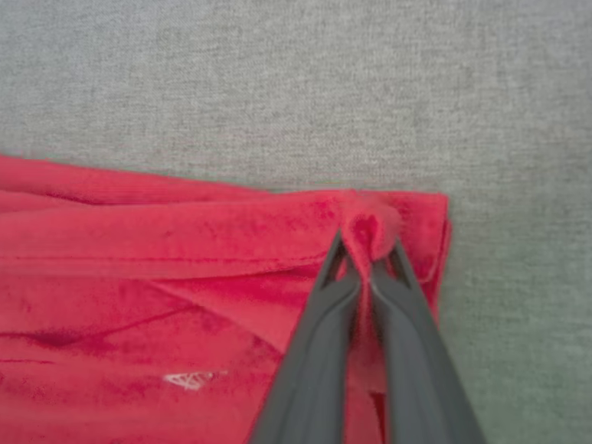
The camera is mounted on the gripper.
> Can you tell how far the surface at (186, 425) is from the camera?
It's roughly 14.0 centimeters from the lens.
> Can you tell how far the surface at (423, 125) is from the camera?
It's roughly 11.9 centimeters from the lens.
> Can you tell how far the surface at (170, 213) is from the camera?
It's roughly 13.9 centimeters from the lens.
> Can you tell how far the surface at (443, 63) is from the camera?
It's roughly 11.8 centimeters from the lens.
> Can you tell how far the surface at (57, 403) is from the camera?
It's roughly 16.0 centimeters from the lens.
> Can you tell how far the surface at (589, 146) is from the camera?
It's roughly 10.0 centimeters from the lens.
